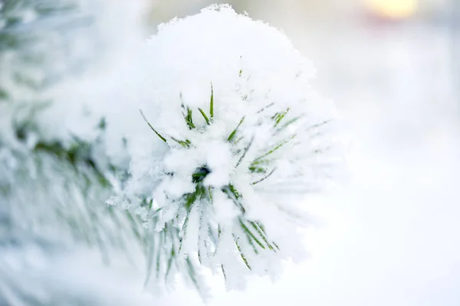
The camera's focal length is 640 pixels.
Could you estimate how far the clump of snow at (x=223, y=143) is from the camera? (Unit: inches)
9.5 in
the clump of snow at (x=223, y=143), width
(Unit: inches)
3.1 in
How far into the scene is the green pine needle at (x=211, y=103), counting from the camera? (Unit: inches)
9.3 in
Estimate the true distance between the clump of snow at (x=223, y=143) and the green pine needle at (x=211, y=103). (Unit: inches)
0.6 in
